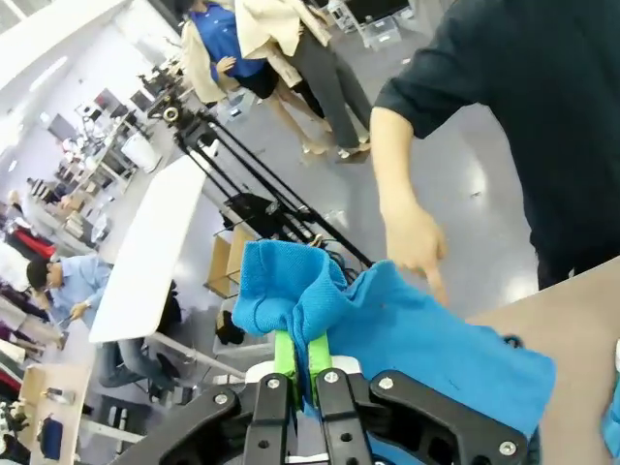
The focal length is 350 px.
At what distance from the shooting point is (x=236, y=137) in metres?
3.941

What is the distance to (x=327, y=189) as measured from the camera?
2.510 metres

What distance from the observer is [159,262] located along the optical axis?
1.415m

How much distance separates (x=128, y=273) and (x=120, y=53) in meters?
6.502

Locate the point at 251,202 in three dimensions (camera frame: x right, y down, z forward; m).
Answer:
(-0.391, -0.223, 2.322)

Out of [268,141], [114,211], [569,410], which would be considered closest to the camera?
[569,410]

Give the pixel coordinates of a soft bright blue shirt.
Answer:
(407, 334)

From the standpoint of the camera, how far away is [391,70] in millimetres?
3000

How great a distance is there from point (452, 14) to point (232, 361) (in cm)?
212.6

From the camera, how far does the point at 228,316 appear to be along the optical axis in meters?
2.041

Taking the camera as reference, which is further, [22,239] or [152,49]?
[152,49]

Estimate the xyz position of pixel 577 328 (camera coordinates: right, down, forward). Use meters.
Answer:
(0.485, 0.168, 0.485)

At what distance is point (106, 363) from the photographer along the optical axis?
77.05 inches

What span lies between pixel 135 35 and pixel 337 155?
602.0cm

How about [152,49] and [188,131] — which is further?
[152,49]

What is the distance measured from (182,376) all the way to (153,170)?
159.44 inches

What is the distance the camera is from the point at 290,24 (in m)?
1.690

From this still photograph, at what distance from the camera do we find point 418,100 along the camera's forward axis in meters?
0.520
